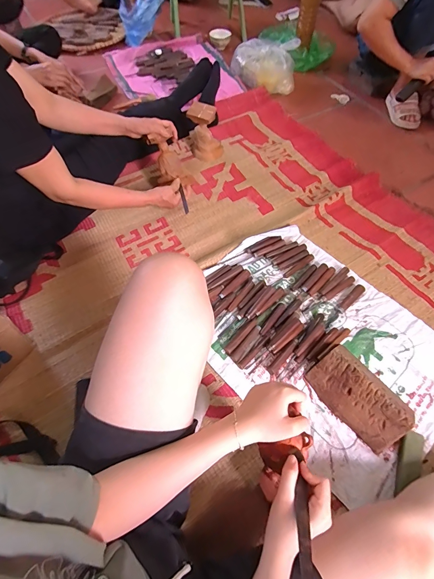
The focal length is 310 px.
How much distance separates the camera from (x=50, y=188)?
2.343ft

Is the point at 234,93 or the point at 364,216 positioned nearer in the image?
the point at 364,216

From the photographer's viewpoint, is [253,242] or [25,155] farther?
[253,242]

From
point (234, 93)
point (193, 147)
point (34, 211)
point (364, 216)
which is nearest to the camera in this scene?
point (34, 211)

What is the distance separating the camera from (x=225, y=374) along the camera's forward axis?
72.8 cm

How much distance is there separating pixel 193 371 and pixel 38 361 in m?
0.513

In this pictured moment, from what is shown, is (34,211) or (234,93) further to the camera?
(234,93)

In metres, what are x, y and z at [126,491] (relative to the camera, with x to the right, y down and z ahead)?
(-0.107, 0.238, 0.364)

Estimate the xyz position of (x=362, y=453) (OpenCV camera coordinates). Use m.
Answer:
(0.301, 0.340, 0.641)

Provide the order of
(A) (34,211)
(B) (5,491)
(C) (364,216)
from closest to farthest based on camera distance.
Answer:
(B) (5,491) → (A) (34,211) → (C) (364,216)

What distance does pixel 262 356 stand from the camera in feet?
2.455

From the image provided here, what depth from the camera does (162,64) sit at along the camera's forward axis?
4.788 ft

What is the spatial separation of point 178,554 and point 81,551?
0.148 m

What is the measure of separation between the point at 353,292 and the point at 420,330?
0.602 ft

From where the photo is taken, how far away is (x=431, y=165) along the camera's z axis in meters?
1.113

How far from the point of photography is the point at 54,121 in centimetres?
81.6

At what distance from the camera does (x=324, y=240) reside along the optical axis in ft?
3.106

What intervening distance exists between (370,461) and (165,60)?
1760 millimetres

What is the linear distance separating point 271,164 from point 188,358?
92.9 cm

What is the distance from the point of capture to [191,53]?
1.501 metres

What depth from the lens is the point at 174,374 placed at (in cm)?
40.7

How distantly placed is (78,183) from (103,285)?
0.863ft

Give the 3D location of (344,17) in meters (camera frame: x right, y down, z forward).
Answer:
(0.702, -1.495, 1.698)
